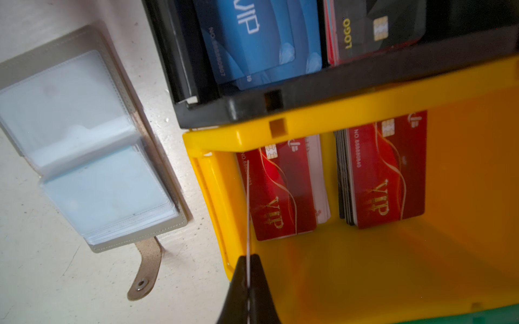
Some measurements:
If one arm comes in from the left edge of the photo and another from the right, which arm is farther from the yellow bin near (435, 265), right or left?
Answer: left
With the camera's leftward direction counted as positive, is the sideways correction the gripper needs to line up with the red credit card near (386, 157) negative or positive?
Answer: negative
